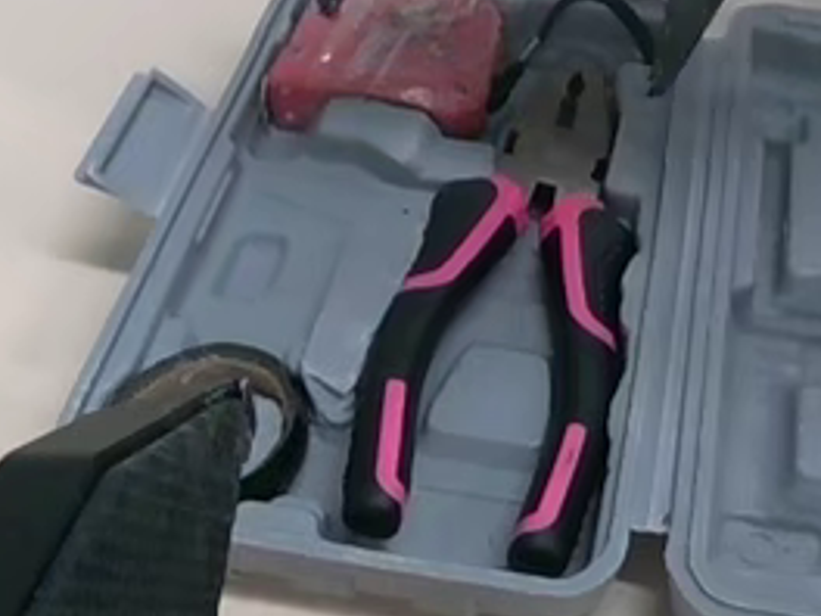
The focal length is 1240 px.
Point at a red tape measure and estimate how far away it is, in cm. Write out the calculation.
Location: (390, 51)
Edge pixels: (285, 45), (506, 53)
Span in the image = √((506 − 285)² + (53 − 45)²) = 221 px
Real span ≈ 6.1 cm
Distance = focal length × real span ÷ span in the image = 1240 × 6.1 ÷ 221 = 34.2 cm
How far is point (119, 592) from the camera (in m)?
0.074
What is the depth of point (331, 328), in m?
0.287
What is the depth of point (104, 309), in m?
0.296
